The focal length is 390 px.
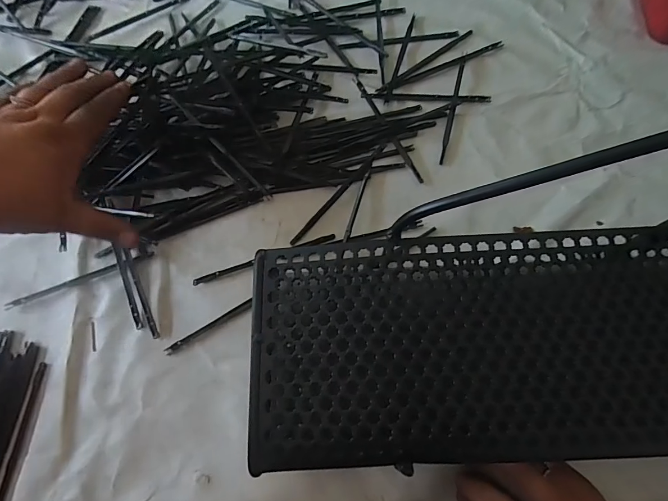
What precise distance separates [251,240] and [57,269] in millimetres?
184

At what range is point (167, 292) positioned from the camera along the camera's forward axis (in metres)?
0.362

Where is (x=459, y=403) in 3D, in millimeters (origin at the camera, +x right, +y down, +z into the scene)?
(77, 95, 238)

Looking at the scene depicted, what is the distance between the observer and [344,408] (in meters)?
0.244

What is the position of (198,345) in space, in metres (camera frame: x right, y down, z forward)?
(-0.120, 0.084, 0.349)

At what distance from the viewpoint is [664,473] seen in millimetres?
285

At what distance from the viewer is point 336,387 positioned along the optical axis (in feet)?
0.815

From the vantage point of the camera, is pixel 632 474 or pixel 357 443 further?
pixel 632 474

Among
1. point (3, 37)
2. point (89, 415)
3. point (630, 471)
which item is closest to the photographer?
point (630, 471)

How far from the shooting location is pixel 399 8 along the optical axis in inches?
17.35

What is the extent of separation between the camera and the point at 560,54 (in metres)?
0.416

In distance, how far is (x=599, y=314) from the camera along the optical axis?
247 mm

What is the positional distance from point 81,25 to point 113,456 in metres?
0.477

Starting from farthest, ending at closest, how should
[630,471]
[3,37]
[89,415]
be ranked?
[3,37] > [89,415] > [630,471]

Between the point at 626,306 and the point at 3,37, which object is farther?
the point at 3,37

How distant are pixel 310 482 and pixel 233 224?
0.771ft

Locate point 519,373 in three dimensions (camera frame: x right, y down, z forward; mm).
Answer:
(116, 77, 241)

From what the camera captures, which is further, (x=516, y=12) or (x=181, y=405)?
(x=516, y=12)

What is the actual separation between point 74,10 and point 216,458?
0.533 metres

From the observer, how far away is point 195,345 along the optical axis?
349 mm

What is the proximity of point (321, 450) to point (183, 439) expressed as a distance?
0.151 meters

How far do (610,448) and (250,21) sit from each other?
501 mm

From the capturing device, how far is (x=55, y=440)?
0.328 m
